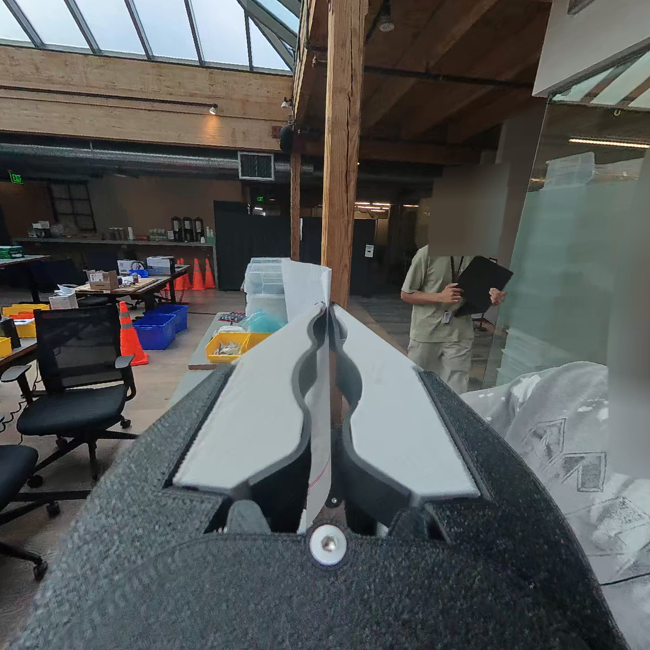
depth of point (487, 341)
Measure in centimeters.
488.2 centimeters
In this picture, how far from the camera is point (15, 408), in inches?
106.8 inches
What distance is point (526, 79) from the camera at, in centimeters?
381.8 centimeters
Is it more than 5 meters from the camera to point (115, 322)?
No
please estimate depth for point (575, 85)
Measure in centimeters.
189.8 centimeters
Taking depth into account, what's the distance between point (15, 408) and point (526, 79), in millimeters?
6217 millimeters
